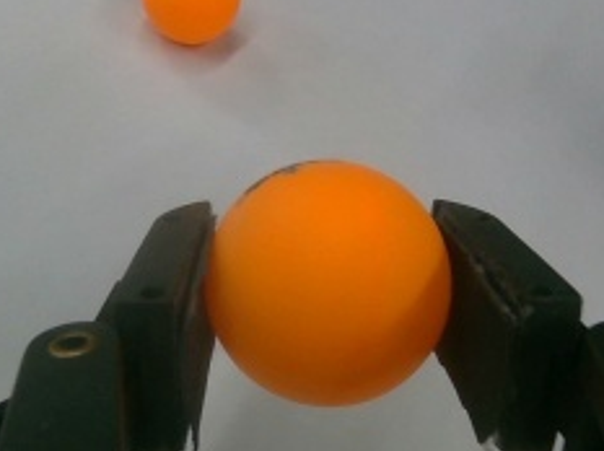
**Question:** How wide must the gripper open to fit around the orange ball at x=330, y=263?
Options: 3.3 centimetres | 1.7 centimetres | 6.4 centimetres | 12.4 centimetres
**Answer:** 3.3 centimetres

**Question:** What distance separates the orange ball at x=330, y=263 from the camera?
Options: 13.1 centimetres | 6.6 centimetres
**Answer:** 6.6 centimetres

